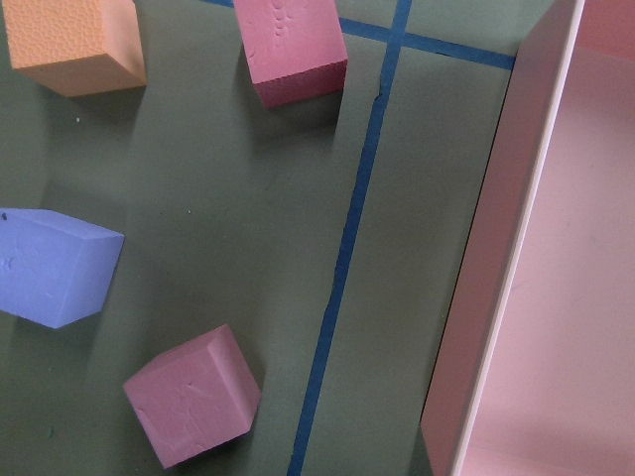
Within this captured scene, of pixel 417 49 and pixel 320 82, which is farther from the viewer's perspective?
pixel 417 49

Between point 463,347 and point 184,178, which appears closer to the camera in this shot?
point 463,347

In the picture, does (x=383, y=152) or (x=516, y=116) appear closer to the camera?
(x=516, y=116)

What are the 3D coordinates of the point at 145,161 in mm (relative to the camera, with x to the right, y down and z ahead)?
(-127, -55, 337)

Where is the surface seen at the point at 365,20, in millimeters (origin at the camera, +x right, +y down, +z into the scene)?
(34, -156, 332)

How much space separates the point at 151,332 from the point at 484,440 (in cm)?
25.9

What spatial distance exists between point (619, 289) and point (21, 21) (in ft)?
1.432

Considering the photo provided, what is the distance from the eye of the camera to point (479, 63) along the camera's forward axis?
33.1 cm

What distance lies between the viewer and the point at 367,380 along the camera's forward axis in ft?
1.114

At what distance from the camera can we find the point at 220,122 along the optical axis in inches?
13.19

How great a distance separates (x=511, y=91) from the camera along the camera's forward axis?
316 mm

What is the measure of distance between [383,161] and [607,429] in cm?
25.8

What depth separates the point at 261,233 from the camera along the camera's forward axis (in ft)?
1.106

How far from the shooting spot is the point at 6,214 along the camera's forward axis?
0.918 ft

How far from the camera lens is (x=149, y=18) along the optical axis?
0.333 m

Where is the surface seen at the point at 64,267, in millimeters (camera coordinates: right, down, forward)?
(-156, 19, 281)

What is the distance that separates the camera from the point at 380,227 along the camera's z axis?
33.6 centimetres

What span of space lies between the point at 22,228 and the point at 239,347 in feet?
0.531

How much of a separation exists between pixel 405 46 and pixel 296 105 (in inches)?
3.53

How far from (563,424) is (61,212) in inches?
15.82

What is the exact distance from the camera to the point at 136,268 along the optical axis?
339 millimetres
